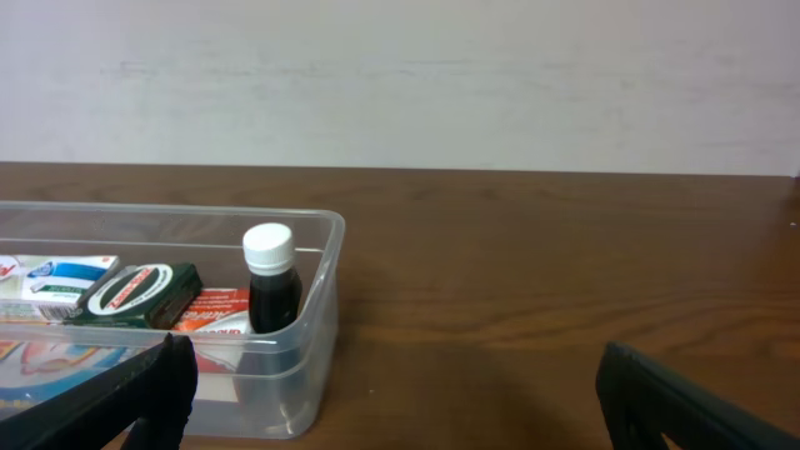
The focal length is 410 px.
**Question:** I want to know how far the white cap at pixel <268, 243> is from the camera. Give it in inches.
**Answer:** 9.3 in

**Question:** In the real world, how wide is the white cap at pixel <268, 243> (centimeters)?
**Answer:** 2.8 cm

